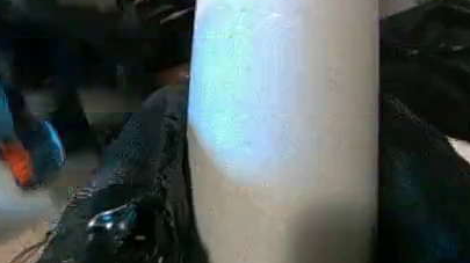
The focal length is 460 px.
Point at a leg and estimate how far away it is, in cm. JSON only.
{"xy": [288, 63], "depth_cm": 8.3}
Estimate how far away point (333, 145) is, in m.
0.081
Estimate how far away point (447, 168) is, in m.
0.077
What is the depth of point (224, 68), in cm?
8.6
